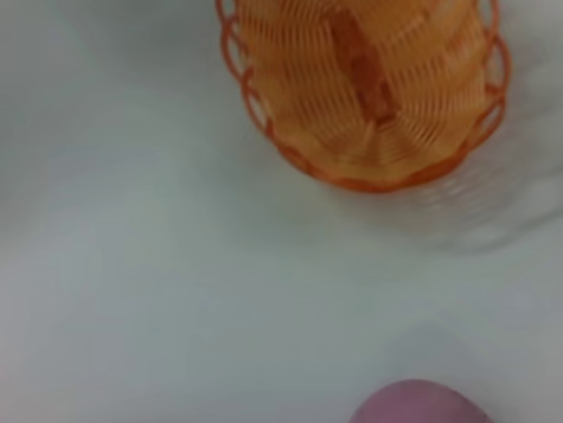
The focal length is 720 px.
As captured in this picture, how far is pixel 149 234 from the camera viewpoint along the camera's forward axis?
36.3 cm

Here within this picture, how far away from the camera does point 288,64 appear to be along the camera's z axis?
0.37m

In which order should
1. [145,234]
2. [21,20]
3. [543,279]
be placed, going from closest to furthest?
[543,279]
[145,234]
[21,20]

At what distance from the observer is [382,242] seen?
1.105 ft

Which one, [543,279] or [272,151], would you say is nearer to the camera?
[543,279]

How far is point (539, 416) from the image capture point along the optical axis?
0.29 metres

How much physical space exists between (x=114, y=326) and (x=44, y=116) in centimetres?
13.7

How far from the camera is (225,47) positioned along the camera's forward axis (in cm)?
39.3

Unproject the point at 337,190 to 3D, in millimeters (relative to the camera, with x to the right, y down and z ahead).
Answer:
(27, -11, 352)

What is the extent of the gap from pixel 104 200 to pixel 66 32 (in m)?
0.12

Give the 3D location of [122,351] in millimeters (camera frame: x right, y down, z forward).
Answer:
(-75, 66, 339)

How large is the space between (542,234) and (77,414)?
8.87 inches

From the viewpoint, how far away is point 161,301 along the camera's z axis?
0.35m

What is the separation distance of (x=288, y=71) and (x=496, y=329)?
0.528 ft

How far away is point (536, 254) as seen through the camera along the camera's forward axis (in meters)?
0.32

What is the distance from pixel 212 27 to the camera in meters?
0.41

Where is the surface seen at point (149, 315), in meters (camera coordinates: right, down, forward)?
(-0.063, 0.050, 0.344)

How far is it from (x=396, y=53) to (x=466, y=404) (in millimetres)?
174

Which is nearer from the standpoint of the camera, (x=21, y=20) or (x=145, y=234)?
(x=145, y=234)

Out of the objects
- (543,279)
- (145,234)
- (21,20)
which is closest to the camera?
(543,279)

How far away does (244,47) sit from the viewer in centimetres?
37.2

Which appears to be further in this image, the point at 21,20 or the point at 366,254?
the point at 21,20

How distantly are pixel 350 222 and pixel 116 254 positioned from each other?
11.8cm
